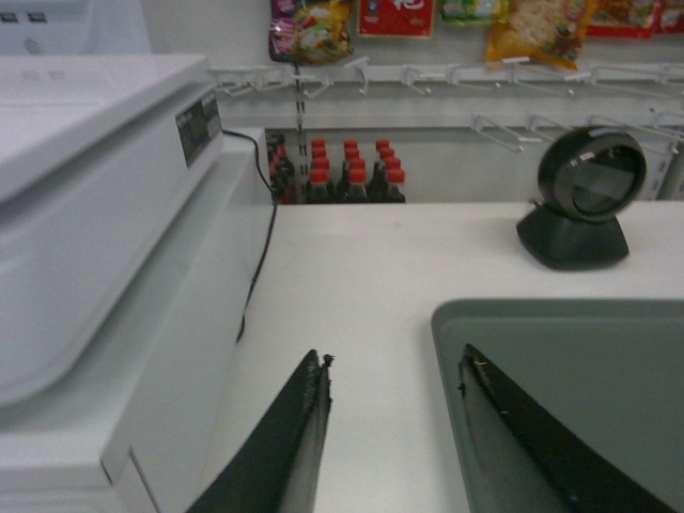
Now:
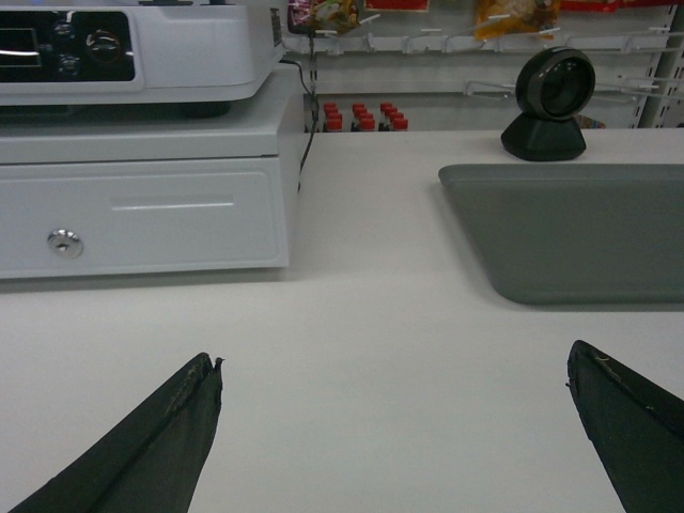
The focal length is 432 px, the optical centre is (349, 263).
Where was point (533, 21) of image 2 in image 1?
[554, 50]
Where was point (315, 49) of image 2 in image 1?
[301, 80]
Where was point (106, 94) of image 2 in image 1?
out of view
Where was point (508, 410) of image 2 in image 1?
out of view
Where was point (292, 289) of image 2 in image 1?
out of view
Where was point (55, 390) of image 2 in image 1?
out of view
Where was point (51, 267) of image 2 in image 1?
out of view
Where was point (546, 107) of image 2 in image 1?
[578, 203]
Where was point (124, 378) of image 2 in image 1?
out of view
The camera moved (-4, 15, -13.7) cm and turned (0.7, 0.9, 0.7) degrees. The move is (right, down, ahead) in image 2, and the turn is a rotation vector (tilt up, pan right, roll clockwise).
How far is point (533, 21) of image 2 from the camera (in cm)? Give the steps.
Match in image 1: (554, 50)
Lens distortion: small
Without the rotation = (554, 50) rotated by (-0.7, -0.9, -0.7) degrees = (542, 56)
Shift in y = 56 − 21 = 35 px
Pixels from centre = 56 − 263 = -207 px
Depth = (focal length × move down − pixels from centre × move ahead) / shift = (432 × 15 − (-207) × (-13.7)) / 35 = (6480 − 2835.9) / 35 = 3644.1 / 35 = 104.1 cm
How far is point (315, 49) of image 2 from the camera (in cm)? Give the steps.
Match in image 1: (301, 80)
Lens distortion: small
Without the rotation = (301, 80) rotated by (-0.7, -0.9, -0.7) degrees = (292, 86)
Shift in y = 86 − 49 = 37 px
Pixels from centre = 86 − 263 = -177 px
Depth = (focal length × move down − pixels from centre × move ahead) / shift = (432 × 15 − (-177) × (-13.7)) / 37 = (6480 − 2424.9) / 37 = 4055.1 / 37 = 109.6 cm
